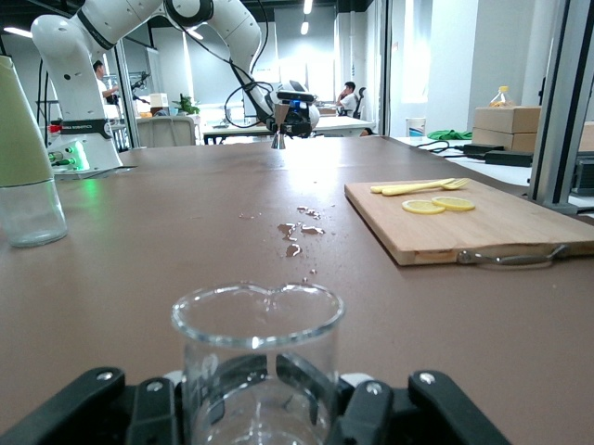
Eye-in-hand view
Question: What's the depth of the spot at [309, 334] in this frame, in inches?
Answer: About 4.5 inches

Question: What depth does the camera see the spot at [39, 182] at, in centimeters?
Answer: About 46.8 centimeters

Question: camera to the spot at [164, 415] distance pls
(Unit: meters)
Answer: About 0.100 meters

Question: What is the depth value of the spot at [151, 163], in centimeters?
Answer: About 116.6 centimeters

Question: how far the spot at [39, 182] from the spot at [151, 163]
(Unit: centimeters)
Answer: About 72.6 centimeters

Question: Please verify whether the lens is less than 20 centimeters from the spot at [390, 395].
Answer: Yep

